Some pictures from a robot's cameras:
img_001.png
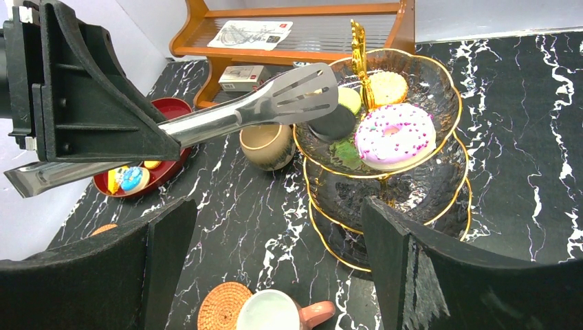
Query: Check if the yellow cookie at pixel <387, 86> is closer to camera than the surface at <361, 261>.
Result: yes
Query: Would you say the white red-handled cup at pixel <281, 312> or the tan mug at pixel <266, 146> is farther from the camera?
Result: the tan mug
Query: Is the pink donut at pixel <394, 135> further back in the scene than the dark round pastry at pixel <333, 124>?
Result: no
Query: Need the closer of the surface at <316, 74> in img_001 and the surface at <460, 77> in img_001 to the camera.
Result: the surface at <316, 74> in img_001
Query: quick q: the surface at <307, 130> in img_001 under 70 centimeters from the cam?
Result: yes
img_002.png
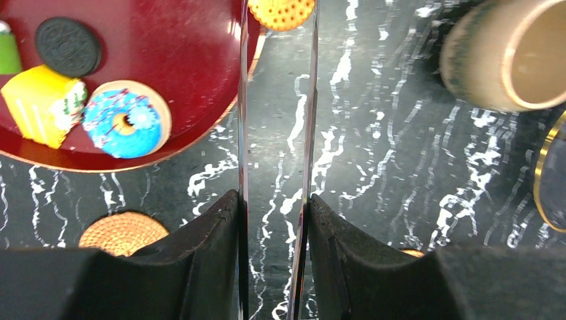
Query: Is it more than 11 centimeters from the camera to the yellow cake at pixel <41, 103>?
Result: yes
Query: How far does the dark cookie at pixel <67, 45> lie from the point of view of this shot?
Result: 23.0 centimeters
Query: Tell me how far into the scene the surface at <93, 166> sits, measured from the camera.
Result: 26.3 centimeters
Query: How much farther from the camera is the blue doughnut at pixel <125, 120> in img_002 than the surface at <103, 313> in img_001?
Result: 18.1 centimeters
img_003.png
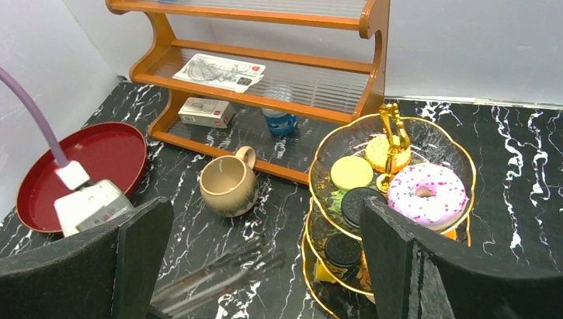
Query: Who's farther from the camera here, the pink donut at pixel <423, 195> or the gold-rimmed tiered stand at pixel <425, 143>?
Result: the gold-rimmed tiered stand
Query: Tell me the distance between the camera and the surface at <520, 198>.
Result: 54.7 centimeters
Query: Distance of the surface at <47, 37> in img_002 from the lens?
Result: 22.7 centimeters
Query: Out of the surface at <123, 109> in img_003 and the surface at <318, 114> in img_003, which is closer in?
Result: the surface at <318, 114> in img_003
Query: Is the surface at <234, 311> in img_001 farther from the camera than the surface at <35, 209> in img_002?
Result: yes
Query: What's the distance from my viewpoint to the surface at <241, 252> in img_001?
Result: 52.9 centimeters
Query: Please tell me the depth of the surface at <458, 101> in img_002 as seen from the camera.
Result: 32.7 centimeters
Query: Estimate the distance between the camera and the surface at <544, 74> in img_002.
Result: 25.7 centimeters
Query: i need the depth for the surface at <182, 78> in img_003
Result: 66.9 centimeters
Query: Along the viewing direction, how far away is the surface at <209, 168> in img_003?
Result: 60.2 centimeters
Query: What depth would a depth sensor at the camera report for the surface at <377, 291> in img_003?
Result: 12.2 centimeters
